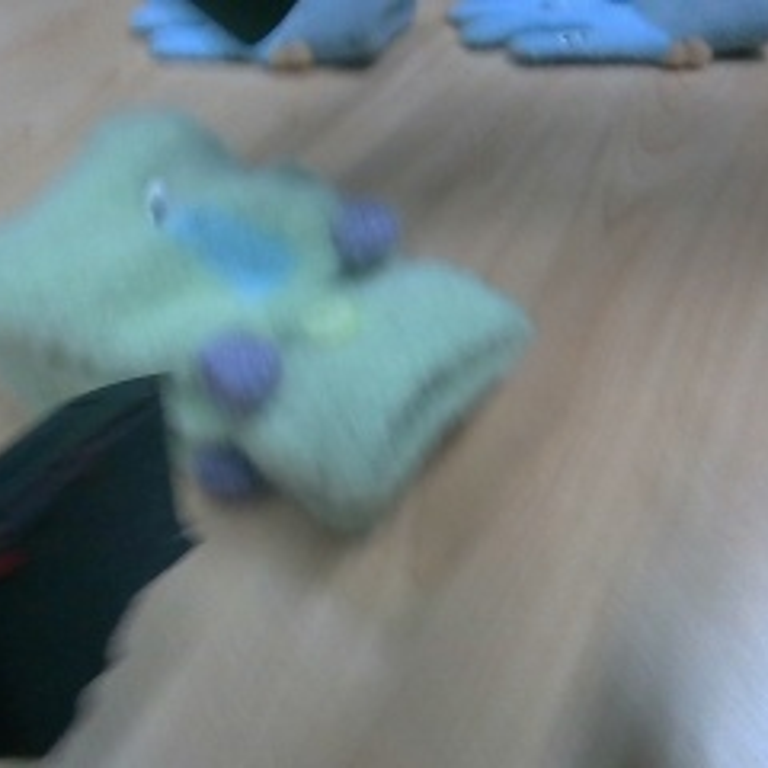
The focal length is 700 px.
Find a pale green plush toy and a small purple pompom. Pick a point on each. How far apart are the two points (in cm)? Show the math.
Pale green plush toy: at (193, 267), depth ≈ 14.8 cm
Small purple pompom: at (366, 228), depth ≈ 16.0 cm
Difference in the image plane ≈ 3.7 cm
Depth difference = 16.0 - 14.8 = 1.2 cm
Distance = sqrt(difference in the image plane^2 + depth difference^2) = sqrt(3.7^2 + 1.2^2) = 3.9 cm
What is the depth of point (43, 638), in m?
0.066
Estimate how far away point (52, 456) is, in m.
0.071
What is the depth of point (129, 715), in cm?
12.6
